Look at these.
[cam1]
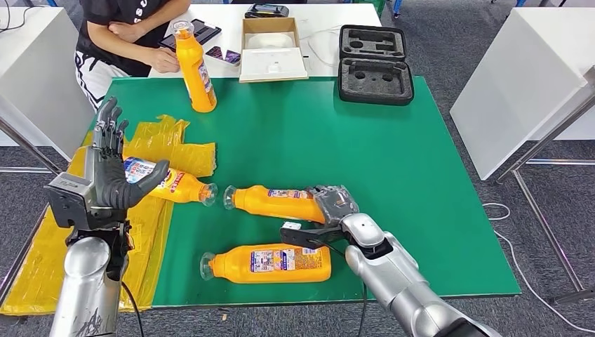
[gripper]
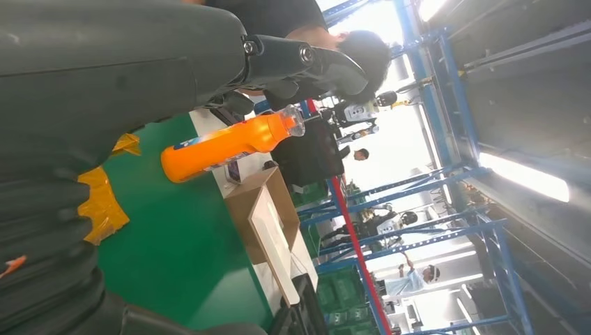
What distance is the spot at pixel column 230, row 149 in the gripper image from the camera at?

23.1 inches or so.

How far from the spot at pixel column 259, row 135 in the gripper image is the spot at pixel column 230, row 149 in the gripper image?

Roughly 2.5 inches in a straight line.

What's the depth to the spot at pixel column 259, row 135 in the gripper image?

Around 22.7 inches.

